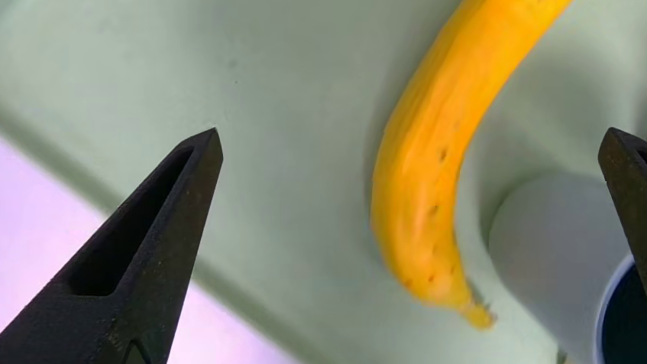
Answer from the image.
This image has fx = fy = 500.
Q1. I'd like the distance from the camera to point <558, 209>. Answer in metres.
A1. Approximately 0.185 m.

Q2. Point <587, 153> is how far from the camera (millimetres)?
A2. 235 mm or so.

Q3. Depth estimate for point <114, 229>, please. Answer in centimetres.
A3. Estimated at 8.7 cm.

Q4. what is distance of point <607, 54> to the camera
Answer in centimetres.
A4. 22.7 cm.

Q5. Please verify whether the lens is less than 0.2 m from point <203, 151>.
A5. Yes.

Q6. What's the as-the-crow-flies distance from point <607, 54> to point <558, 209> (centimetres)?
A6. Approximately 9.6 cm.

